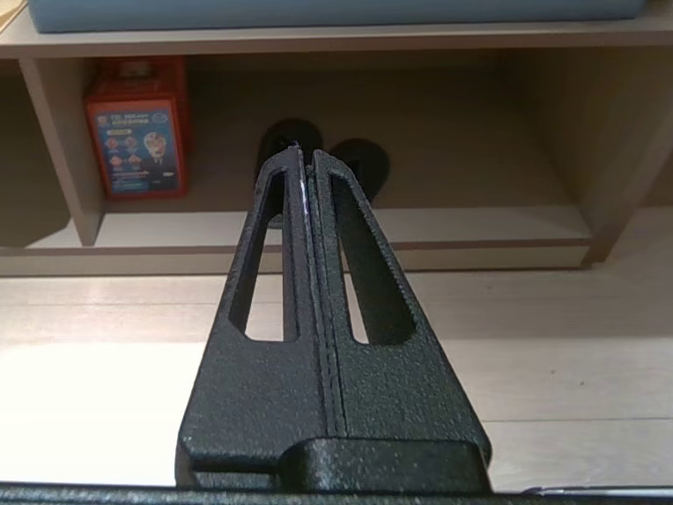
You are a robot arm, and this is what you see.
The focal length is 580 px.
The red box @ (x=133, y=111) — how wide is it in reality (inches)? 5.6
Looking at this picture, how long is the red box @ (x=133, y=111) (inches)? 7.9
